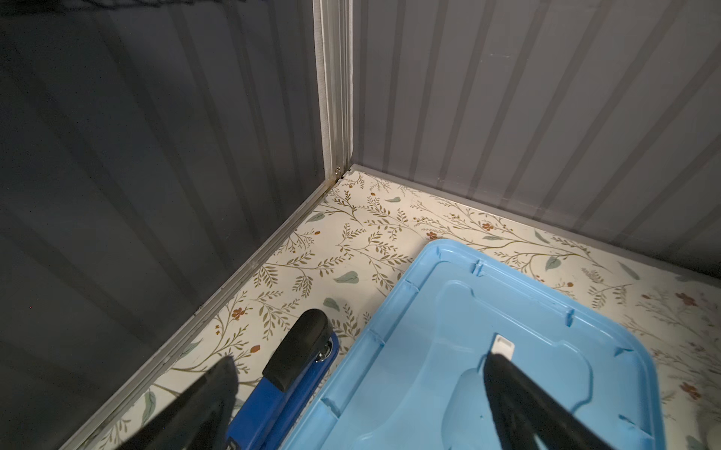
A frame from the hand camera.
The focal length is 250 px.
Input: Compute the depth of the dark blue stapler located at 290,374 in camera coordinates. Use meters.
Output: 0.201 meters.
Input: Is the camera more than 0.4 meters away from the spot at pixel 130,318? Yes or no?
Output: No.
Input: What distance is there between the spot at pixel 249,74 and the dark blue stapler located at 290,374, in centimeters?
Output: 30.1 centimeters.
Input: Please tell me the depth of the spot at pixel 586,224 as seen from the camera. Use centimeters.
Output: 40.3 centimeters.
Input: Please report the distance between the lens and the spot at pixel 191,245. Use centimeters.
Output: 29.9 centimeters.
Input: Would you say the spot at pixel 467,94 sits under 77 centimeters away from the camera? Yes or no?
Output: Yes.
